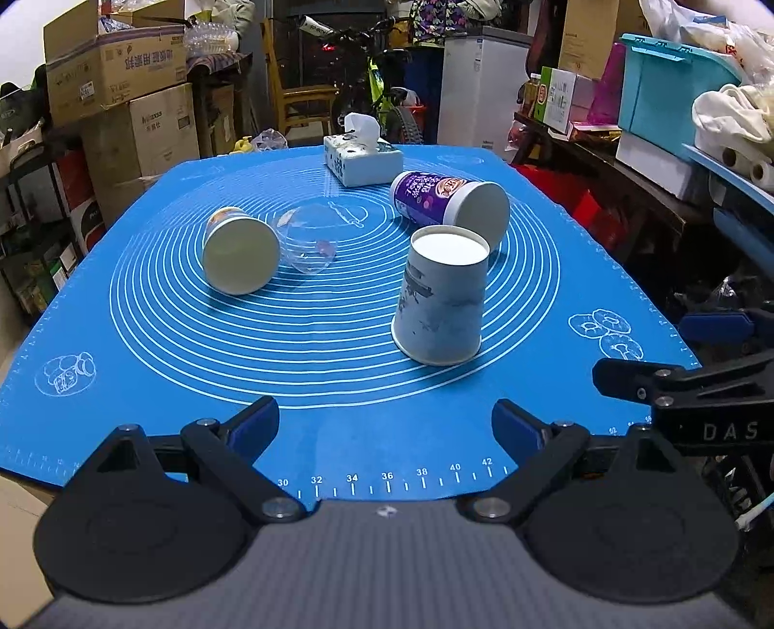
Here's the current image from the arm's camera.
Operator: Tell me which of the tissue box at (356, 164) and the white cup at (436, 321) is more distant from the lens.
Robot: The tissue box
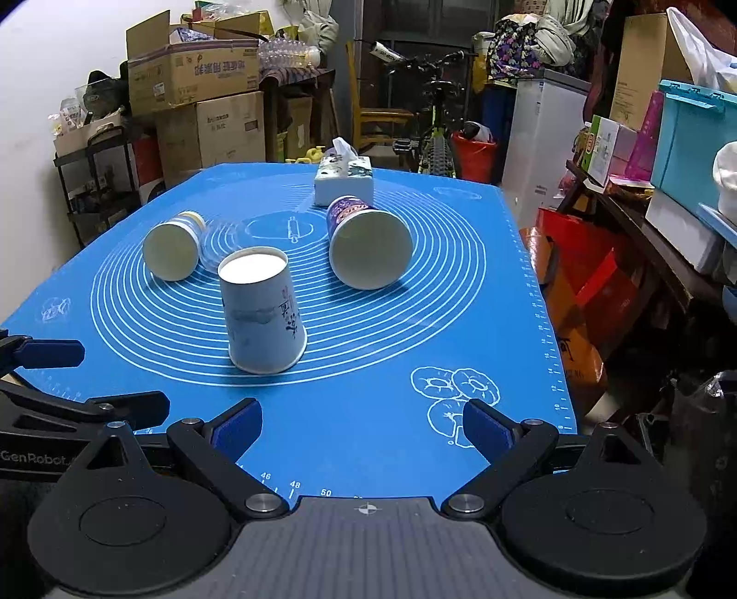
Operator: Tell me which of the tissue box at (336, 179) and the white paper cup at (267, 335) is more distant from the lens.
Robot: The tissue box
